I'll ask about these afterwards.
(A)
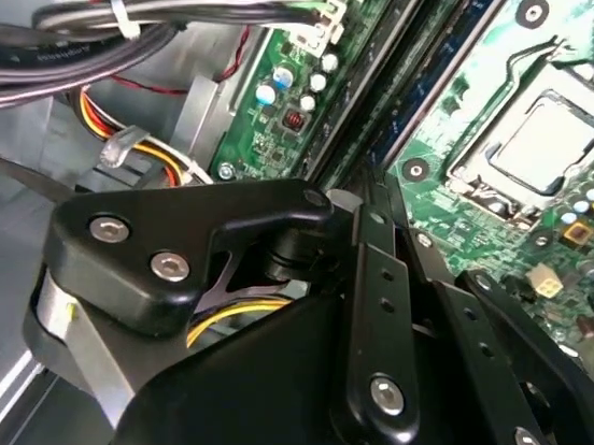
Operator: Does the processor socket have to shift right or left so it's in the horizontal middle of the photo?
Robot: left
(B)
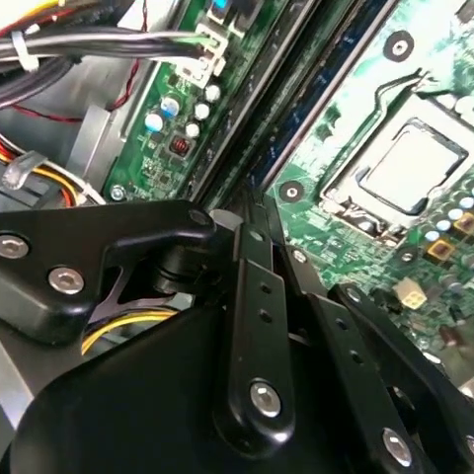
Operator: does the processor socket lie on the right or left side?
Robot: right
